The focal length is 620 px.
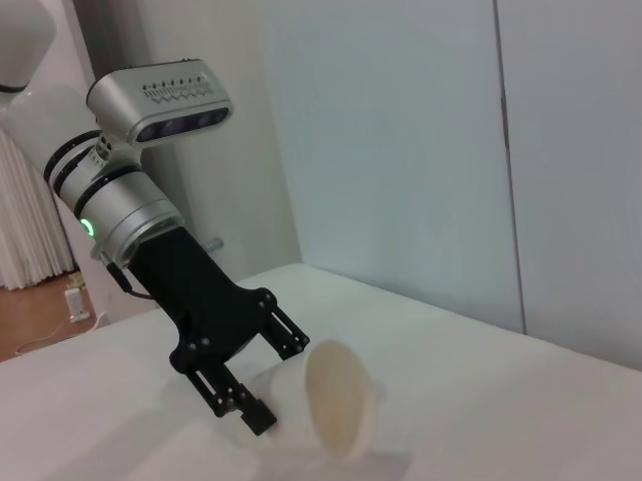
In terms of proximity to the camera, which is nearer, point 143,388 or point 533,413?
point 533,413

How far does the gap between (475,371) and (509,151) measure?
0.19 metres

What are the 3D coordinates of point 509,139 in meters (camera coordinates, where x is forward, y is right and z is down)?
(0.537, 0.162, -0.087)

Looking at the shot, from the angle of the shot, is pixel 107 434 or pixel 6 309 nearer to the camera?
pixel 107 434

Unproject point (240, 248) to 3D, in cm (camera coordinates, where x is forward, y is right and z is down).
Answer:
(139.7, -18.0, 1.9)

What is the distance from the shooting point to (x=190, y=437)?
522 mm

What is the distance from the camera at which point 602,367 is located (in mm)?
510

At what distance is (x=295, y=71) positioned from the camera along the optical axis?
0.77 meters

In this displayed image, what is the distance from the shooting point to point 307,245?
88.1 centimetres

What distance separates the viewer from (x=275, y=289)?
830 millimetres

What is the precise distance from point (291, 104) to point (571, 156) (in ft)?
1.33

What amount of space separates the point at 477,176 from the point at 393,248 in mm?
168

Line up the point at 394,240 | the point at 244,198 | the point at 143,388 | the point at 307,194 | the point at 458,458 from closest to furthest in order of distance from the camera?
the point at 458,458 → the point at 143,388 → the point at 394,240 → the point at 307,194 → the point at 244,198

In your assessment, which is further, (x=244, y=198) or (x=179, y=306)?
(x=244, y=198)

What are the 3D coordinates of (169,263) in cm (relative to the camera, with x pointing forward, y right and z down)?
(39.3, -9.5, 1.4)

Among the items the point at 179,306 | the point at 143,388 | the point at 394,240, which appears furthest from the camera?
the point at 394,240

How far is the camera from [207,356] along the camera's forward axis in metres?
0.38

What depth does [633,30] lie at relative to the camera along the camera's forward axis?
0.43 m

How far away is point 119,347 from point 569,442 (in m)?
0.50

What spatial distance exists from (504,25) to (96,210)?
13.69 inches

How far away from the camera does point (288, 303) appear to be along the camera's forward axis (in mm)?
778

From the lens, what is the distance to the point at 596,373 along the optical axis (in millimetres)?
504

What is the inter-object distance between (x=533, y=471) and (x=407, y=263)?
0.32m
